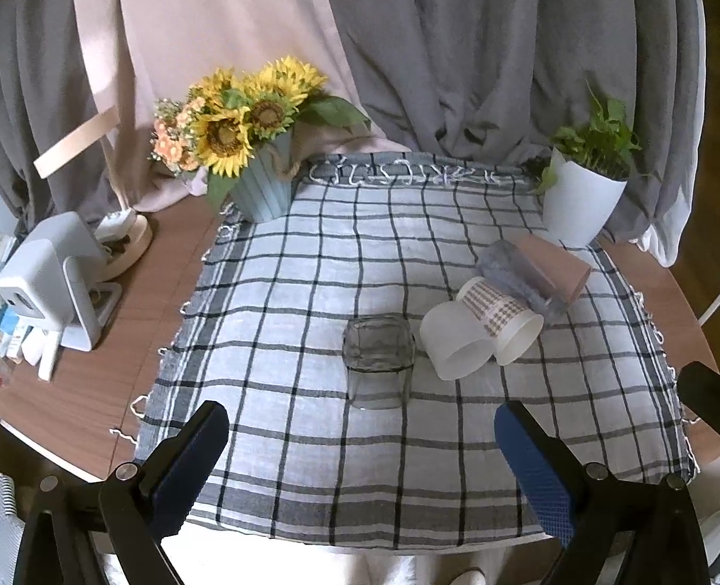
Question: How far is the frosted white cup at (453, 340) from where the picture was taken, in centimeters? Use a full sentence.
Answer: The distance from the camera to the frosted white cup at (453, 340) is 30.1 cm.

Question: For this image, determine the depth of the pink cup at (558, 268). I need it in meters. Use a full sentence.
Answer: Along the camera's viewing axis, the pink cup at (558, 268) is 0.361 m out.

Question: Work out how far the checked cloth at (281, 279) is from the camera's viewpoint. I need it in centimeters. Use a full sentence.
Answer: The z-distance from the camera to the checked cloth at (281, 279) is 44.6 cm.

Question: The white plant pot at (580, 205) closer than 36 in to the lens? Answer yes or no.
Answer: yes

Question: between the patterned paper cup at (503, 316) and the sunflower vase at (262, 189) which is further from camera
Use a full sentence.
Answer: Of the patterned paper cup at (503, 316) and the sunflower vase at (262, 189), the more remote from the camera is the sunflower vase.

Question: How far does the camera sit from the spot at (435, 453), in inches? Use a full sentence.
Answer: The camera sees the spot at (435, 453) at a depth of 11.1 in.

